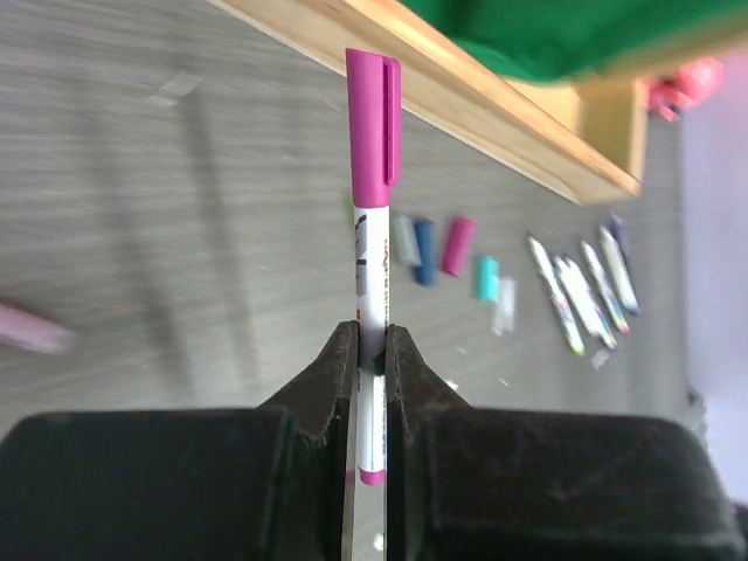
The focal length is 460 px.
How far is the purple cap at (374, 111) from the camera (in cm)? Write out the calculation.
Real span ≈ 3.8 cm
Edge pixels: (372, 54), (379, 207)
Span in pixels = sqrt((379 - 372)^2 + (207 - 54)^2) = 153 px
Distance from the camera = focal length * real span / span in pixels = 460 * 3.8 / 153 = 11.4 cm
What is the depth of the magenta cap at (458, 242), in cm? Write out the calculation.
Real span ≈ 4.1 cm
Edge pixels: (450, 273), (465, 217)
Span in pixels = sqrt((465 - 450)^2 + (273 - 217)^2) = 58 px
Distance from the camera = focal length * real span / span in pixels = 460 * 4.1 / 58 = 32.5 cm
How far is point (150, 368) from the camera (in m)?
0.192
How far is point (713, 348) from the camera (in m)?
0.683
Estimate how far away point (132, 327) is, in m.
0.187
